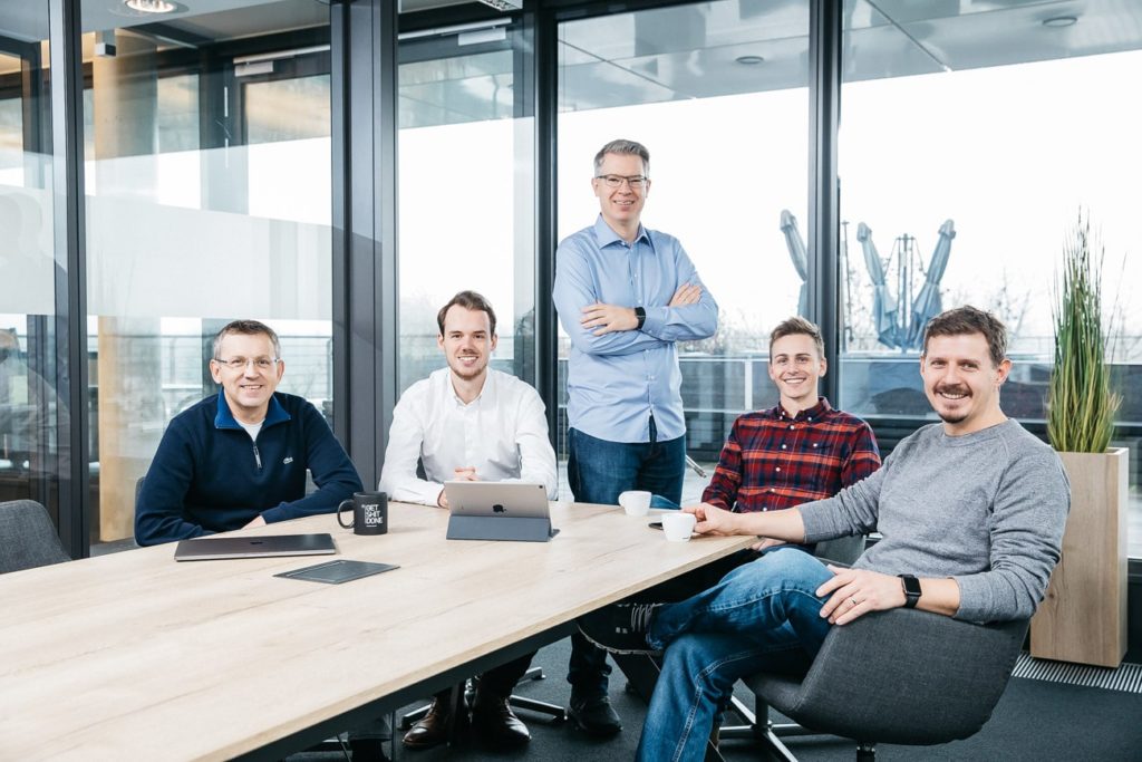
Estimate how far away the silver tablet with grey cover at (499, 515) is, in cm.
263.9
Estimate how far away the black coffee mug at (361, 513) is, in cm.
266.2
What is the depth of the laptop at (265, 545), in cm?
244.5
